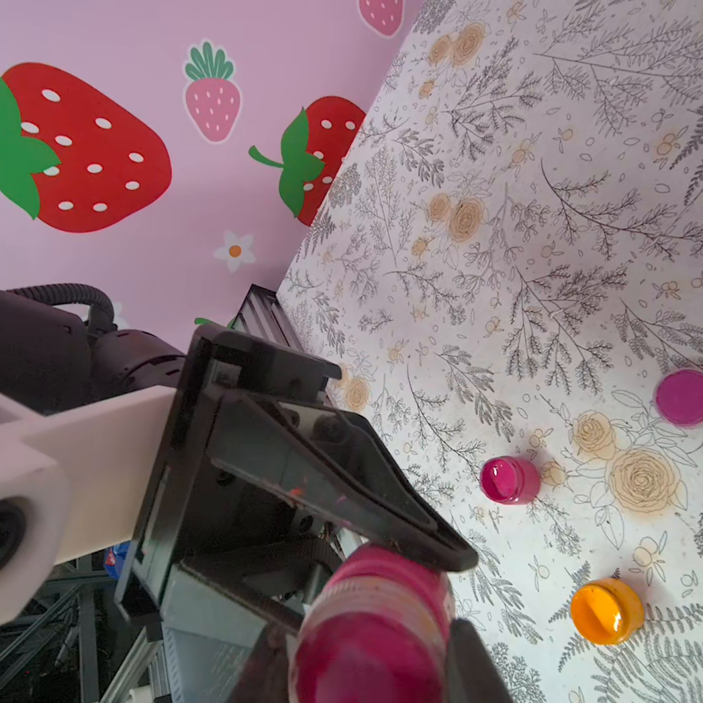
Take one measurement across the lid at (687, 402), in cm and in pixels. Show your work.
True span: about 3.2 cm
Endpoints: (687, 368), (687, 426)
Apparent span = 426 - 368 = 58 px
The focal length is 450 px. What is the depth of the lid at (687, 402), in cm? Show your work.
Depth = focal length * true span / apparent span = 450 * 3.2 / 58 = 24.8 cm
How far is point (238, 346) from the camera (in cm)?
14.6
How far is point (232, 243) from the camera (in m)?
0.67
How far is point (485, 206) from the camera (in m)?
0.41
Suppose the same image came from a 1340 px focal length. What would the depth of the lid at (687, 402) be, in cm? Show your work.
Depth = focal length * true span / apparent span = 1340 * 3.2 / 58 = 73.9 cm
